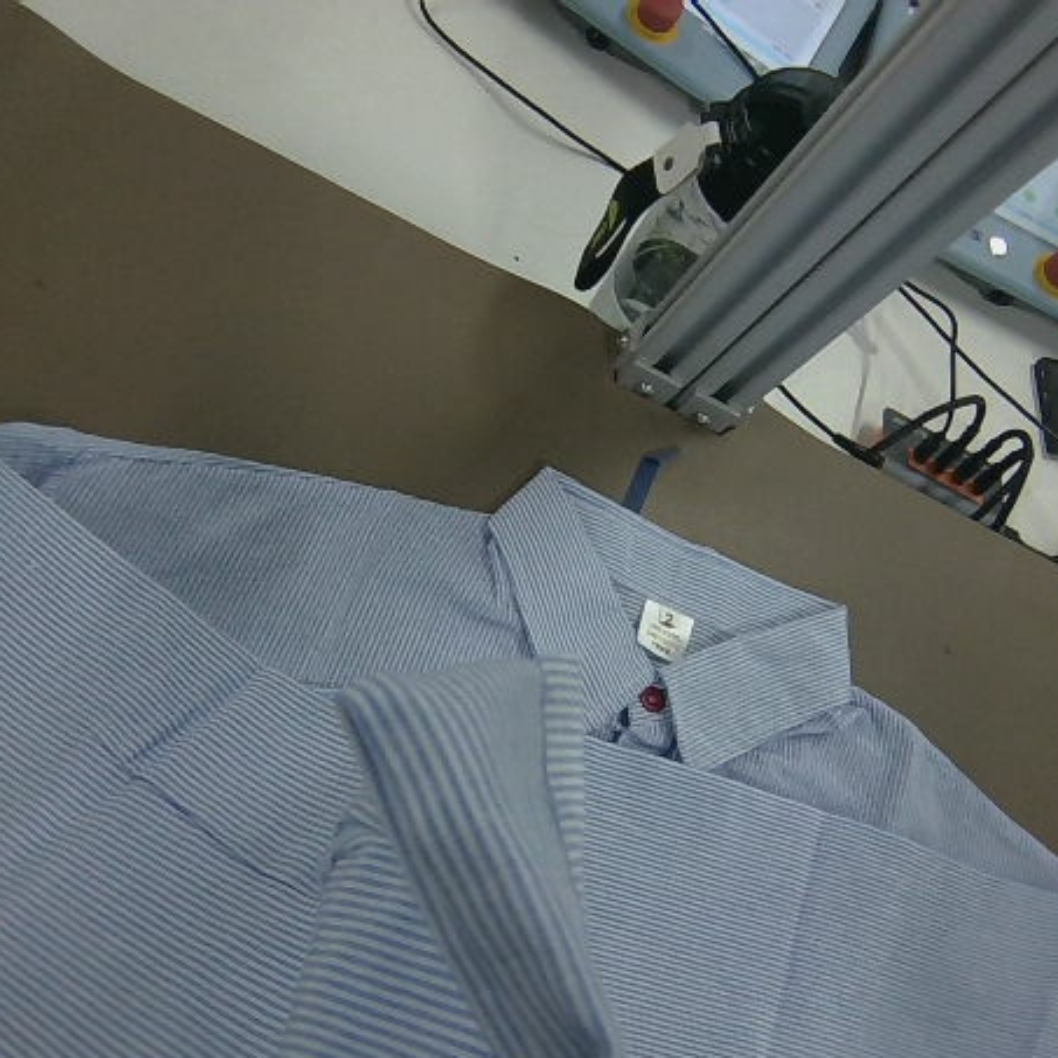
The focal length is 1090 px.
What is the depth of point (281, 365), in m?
0.48
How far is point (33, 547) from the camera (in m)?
0.43
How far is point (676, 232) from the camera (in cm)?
51.7
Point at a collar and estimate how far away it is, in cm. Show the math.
Pixel: (764, 666)
Edges: (506, 569), (814, 716)
Size in the image = √((814 - 506)² + (716 - 569)²) = 341 px
Real size ≈ 16.4 cm
Distance = focal length · real size / size in the image = 1090 · 16.4 / 341 = 52.4 cm
